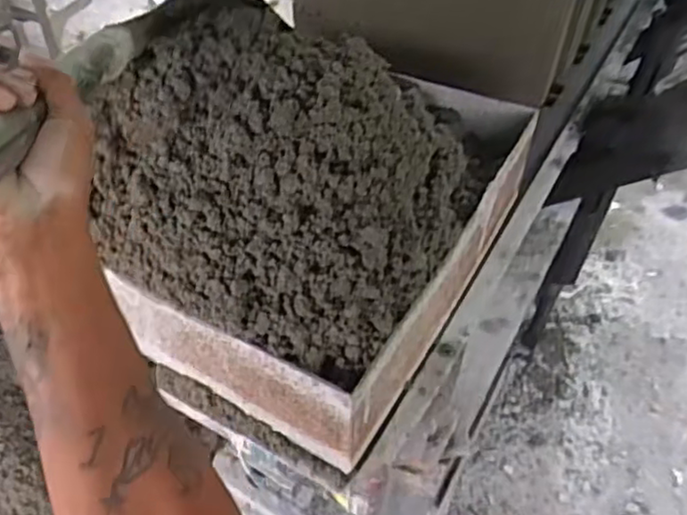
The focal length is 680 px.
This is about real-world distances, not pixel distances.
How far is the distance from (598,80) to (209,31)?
677 mm

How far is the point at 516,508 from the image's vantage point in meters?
1.500

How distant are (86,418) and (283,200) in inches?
13.44

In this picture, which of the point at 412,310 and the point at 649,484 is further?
the point at 649,484

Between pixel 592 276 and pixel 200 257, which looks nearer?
pixel 200 257

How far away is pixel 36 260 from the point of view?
328 mm

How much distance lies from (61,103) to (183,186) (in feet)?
0.896

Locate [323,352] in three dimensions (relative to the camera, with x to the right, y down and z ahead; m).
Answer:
(-0.021, 0.084, 0.602)

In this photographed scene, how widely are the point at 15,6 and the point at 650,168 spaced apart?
2.289 metres

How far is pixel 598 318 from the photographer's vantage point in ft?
6.041

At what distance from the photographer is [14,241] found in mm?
327

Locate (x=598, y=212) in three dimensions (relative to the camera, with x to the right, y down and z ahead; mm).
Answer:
(459, -83, 1366)

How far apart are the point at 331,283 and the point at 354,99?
17.7cm

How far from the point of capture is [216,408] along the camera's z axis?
71.0 cm

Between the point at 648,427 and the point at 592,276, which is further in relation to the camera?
the point at 592,276

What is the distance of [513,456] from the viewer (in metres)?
1.586

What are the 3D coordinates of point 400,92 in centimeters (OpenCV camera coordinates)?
(5.3, -16.7, 70.8)

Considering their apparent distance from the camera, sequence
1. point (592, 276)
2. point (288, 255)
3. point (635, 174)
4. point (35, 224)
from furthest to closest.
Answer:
point (592, 276)
point (635, 174)
point (288, 255)
point (35, 224)

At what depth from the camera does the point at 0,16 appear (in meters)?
2.380

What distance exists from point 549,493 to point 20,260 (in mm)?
1424

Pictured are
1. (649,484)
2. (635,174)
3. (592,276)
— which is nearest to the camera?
(635,174)

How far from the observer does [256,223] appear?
0.625 meters

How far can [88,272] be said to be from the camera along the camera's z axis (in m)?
0.341
